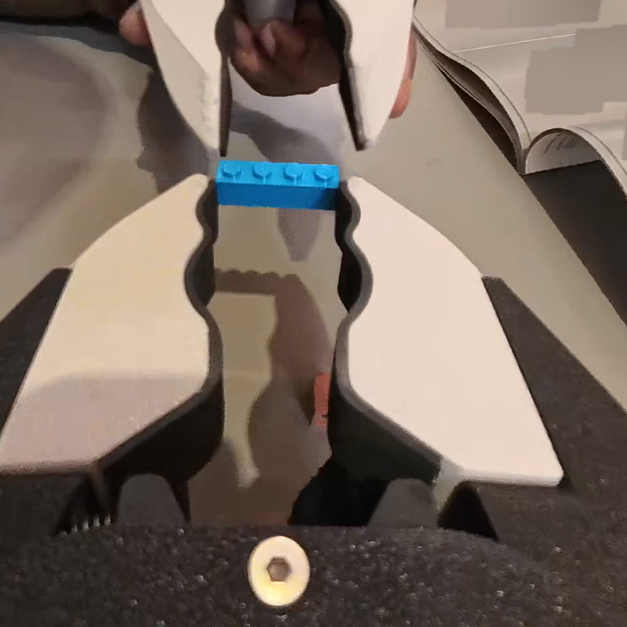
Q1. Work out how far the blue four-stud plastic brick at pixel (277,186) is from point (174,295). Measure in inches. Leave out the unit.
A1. 2.0

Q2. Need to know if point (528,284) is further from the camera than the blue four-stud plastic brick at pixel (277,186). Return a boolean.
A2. True

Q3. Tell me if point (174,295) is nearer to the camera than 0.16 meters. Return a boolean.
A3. True

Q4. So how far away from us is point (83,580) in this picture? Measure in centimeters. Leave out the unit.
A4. 5.4

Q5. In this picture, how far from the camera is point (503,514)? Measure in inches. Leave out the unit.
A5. 2.6

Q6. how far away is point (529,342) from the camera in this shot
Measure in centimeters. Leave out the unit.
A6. 8.6

